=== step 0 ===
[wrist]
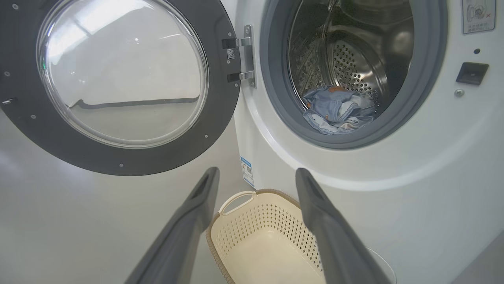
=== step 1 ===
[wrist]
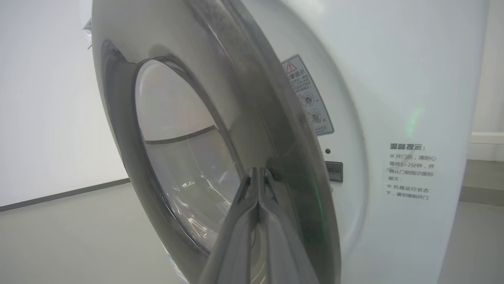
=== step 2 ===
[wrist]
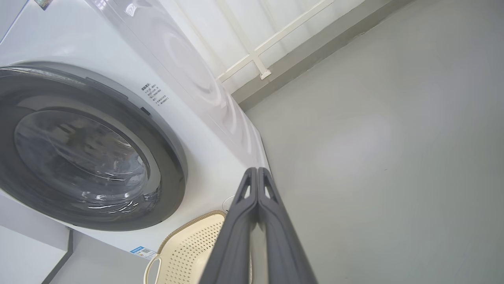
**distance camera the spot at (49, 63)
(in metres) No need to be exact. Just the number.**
0.34

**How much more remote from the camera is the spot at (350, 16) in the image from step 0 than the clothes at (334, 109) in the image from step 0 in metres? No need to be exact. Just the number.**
0.15

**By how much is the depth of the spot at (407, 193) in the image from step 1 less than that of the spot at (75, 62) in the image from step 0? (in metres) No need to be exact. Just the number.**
0.19

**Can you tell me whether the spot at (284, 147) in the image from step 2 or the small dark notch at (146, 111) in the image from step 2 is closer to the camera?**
small dark notch at (146, 111) in the image from step 2

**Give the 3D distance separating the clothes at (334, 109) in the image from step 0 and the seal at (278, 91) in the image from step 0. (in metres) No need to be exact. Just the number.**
0.14

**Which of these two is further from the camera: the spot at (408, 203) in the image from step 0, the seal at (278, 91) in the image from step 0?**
seal at (278, 91) in the image from step 0

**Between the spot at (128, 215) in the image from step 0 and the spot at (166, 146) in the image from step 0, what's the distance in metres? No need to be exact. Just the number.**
0.39

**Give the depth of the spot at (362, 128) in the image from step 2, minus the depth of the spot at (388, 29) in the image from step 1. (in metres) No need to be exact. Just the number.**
0.54

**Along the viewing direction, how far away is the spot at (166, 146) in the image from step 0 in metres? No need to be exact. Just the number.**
0.50

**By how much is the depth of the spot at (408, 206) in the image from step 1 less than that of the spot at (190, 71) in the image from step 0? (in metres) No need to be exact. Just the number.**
0.27

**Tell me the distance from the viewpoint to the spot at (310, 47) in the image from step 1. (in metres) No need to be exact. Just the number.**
0.18

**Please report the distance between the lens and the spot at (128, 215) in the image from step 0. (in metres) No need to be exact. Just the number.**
0.70

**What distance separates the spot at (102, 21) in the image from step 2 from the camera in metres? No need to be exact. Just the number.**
0.31

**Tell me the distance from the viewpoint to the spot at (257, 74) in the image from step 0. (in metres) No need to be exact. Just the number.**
0.49

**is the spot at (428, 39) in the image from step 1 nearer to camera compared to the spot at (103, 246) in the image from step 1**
yep

